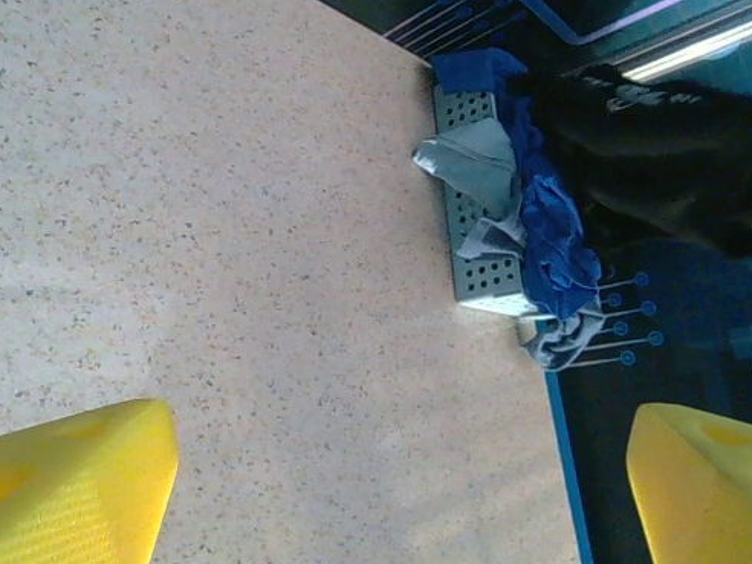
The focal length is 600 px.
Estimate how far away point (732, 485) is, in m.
0.066
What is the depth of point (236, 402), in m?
0.391
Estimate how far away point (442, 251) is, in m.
0.641
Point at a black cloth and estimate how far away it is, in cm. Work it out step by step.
Position in the image: (690, 161)
Edges: (695, 241), (698, 85)
Apparent span = √((698 - 695)² + (241 - 85)²) = 156 px
True span ≈ 13.6 cm
Depth = focal length · true span / apparent span = 600 · 13.6 / 156 = 52.3 cm
